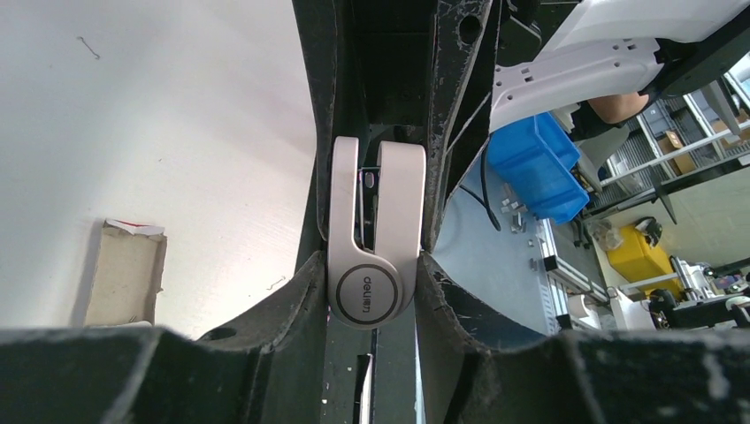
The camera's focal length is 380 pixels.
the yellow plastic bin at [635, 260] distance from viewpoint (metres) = 3.983
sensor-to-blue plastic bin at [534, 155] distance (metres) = 0.718
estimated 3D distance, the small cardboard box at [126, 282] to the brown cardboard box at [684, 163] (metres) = 4.567
